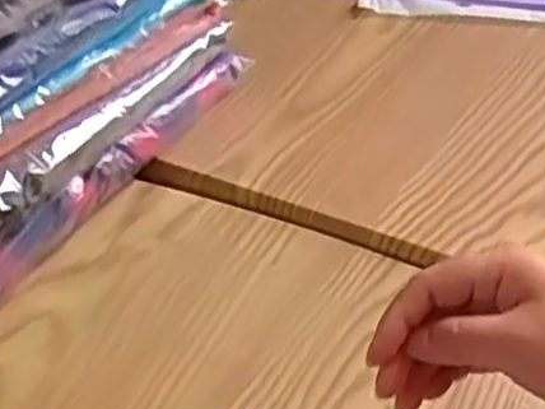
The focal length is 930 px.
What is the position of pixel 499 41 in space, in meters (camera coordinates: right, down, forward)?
(0.181, -0.130, 0.727)

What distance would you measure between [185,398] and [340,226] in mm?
148

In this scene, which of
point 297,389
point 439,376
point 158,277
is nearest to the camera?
point 439,376

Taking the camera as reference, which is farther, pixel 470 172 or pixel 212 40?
pixel 212 40

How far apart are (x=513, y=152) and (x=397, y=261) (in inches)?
5.06

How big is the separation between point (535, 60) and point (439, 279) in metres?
0.375

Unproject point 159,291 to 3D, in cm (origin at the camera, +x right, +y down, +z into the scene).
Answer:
(-6.4, 5.0, 54.5)

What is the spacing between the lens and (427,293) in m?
0.387

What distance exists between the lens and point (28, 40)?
0.516 metres

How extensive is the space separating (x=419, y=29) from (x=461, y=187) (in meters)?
0.196

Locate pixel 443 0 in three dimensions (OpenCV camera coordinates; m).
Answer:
(0.144, -0.171, 0.773)

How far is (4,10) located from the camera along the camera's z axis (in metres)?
0.510

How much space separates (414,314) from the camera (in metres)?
0.387

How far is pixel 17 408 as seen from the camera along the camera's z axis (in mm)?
485

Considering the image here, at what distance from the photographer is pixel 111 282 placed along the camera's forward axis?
1.809 feet

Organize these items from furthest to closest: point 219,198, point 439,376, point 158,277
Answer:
point 219,198 > point 158,277 > point 439,376

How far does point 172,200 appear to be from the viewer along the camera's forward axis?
0.608 metres

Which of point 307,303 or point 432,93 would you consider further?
point 432,93

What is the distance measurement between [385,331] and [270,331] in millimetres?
135

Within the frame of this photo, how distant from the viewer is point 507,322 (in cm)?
36.3

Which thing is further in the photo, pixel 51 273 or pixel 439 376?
pixel 51 273

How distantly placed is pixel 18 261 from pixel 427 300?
25.6 centimetres

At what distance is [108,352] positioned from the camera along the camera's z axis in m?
0.512
